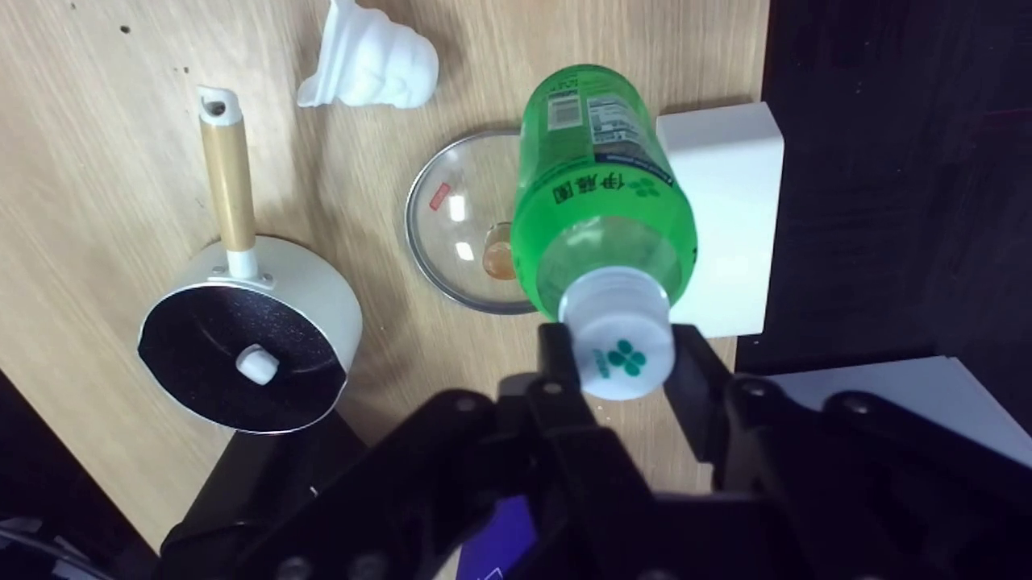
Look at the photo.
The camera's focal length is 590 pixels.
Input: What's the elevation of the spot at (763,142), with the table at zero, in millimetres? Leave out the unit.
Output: 49
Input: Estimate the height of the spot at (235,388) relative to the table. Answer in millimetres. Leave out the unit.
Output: 45
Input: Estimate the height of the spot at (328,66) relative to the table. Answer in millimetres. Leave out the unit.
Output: 74
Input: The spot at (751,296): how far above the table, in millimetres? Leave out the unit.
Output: 45
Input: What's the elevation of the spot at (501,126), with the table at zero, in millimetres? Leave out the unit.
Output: 0
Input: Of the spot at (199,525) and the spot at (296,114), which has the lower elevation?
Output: spot at (296,114)
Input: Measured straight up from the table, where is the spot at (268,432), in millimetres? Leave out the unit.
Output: 89
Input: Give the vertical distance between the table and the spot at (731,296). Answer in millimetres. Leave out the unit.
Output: 46
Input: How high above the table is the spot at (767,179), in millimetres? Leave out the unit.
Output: 49
